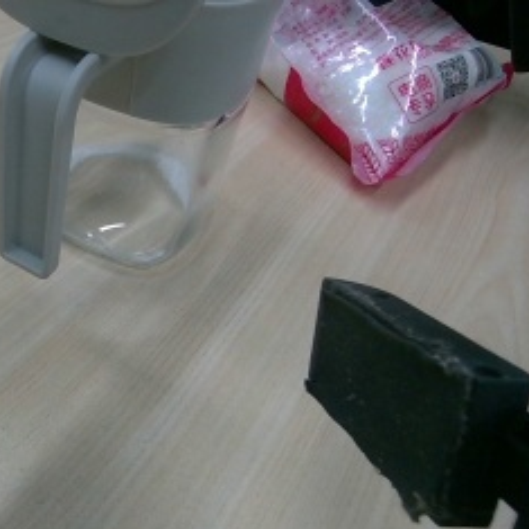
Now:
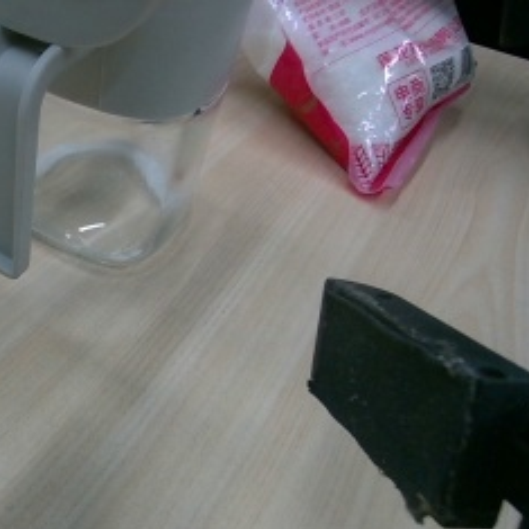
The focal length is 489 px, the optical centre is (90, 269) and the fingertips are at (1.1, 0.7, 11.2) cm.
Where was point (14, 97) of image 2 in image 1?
[52, 103]
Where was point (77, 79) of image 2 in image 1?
[109, 85]
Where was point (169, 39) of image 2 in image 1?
[200, 48]
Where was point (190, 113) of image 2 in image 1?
[215, 119]
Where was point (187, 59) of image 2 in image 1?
[216, 68]
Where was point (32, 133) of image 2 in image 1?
[68, 138]
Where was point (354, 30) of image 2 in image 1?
[352, 40]
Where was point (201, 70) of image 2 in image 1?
[228, 79]
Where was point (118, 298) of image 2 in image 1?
[142, 298]
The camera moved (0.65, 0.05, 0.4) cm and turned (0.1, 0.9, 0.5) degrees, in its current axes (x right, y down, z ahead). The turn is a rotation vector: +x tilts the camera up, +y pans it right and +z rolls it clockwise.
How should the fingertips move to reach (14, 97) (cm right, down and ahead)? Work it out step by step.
In image 1: (52, 103)
Lens distortion: small
Corrected for the turn = (52, 103) rotated by (-0.1, -0.9, -0.5) degrees = (43, 104)
Shift in x = 43 - 14 = 29 px
Pixels from centre = 43 - 90 = -47 px
Depth = (focal length · move right - pixels from centre · move ahead) / shift = (489 · 0.65 - (-47) · 0.4) / 29 = (317.85 - (-18.8)) / 29 = 336.65 / 29 = 11.6 cm
Right of the camera = (x - centre x) · depth / focal length = (14 - 90) · 11.6 / 489 = -1.8 cm
Down from the camera = (y - centre y) · depth / focal length = (97 - 269) · 11.6 / 489 = -4.1 cm
From the fingertips = (right, down, depth) - fingertips = (-1.8, -4.1, 11.6) - (1.1, 0.7, 11.2) = (-2.9, -4.8, 0.4) cm
Would the fingertips close on that exact spot? no
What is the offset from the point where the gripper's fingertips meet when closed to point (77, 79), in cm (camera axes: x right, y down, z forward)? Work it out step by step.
In image 1: (109, 85)
Lens distortion: small
Corrected for the turn = (109, 85) rotated by (-0.1, -0.9, -0.5) degrees = (100, 86)
Shift in x = 100 - 77 = 23 px
Pixels from centre = 100 - 90 = 10 px
Depth = (focal length · move right - pixels from centre · move ahead) / shift = (489 · 0.65 - 10 · 0.4) / 23 = (317.85 - 4) / 23 = 313.85 / 23 = 13.6 cm
Right of the camera = (x - centre x) · depth / focal length = (77 - 90) · 13.6 / 489 = -0.4 cm
Down from the camera = (y - centre y) · depth / focal length = (79 - 269) · 13.6 / 489 = -5.3 cm
From the fingertips = (right, down, depth) - fingertips = (-0.4, -5.3, 13.6) - (1.1, 0.7, 11.2) = (-1.5, -6.0, 2.4) cm
Would the fingertips close on that exact spot? no
